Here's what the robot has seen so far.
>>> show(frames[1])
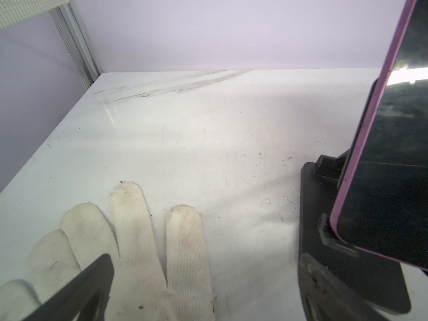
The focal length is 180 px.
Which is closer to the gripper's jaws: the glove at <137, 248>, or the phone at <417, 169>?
The answer is the glove.

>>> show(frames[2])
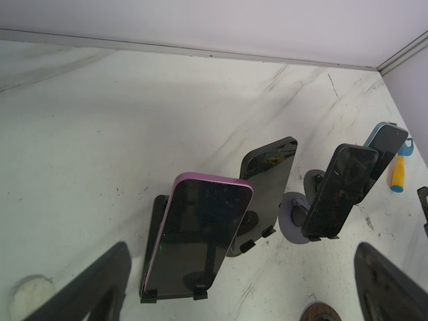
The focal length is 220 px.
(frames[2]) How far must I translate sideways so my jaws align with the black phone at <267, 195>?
2.5 cm to the right, approximately.

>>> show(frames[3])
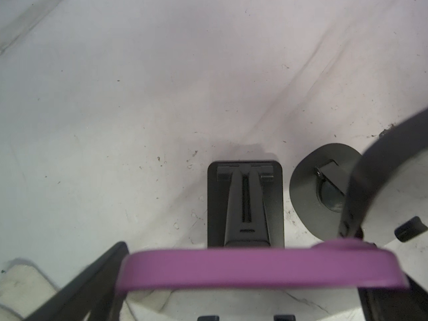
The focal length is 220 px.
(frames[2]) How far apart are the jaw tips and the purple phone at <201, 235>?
Around 13.7 cm, I'd say.

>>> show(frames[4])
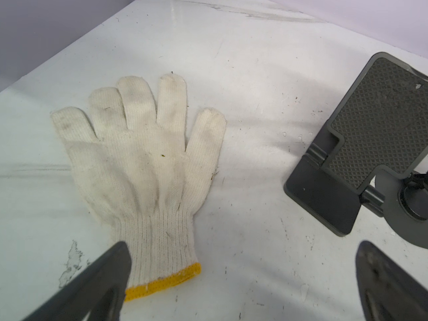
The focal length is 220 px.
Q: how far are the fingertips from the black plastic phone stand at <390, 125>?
That's about 13.8 cm.

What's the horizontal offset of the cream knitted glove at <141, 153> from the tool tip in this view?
My estimate is 9.9 cm to the left.

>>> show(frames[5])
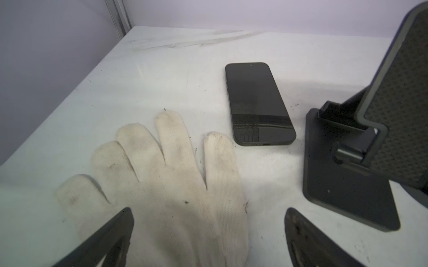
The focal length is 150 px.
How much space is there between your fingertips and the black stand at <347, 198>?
The black stand at <347, 198> is 12.5 cm away.

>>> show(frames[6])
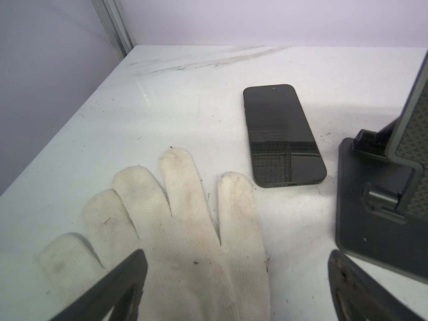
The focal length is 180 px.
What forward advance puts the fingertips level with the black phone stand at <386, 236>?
Close to 3.6 cm.

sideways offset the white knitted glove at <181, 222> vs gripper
Close to 4.8 cm to the left.

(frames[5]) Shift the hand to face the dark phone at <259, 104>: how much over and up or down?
I'd say 6.6 cm to the right and 2.6 cm up.

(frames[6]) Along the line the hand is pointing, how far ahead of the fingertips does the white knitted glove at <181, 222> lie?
4.7 cm more.

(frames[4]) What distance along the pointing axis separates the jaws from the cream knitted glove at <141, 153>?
Approximately 11.7 cm.

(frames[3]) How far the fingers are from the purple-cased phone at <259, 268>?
About 5.0 cm straight-line.

